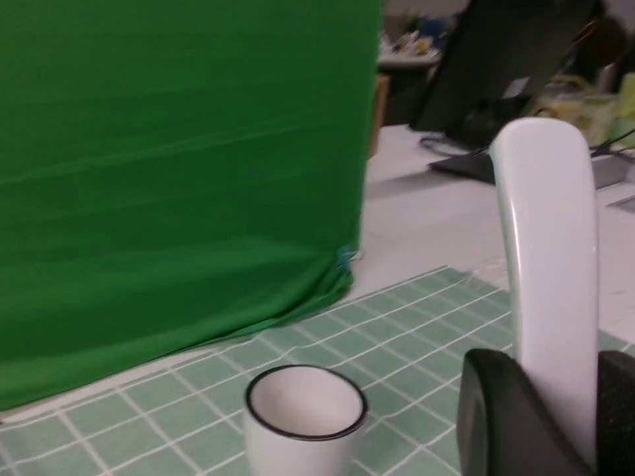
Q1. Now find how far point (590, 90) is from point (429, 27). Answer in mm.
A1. 3237 millimetres

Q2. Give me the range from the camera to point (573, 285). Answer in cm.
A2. 10.8 centimetres

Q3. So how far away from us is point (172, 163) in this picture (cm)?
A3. 48.6 centimetres

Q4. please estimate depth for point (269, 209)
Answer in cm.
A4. 57.8 centimetres

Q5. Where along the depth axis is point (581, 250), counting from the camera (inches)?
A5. 4.2 inches

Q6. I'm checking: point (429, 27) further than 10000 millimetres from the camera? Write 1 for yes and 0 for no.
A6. 0

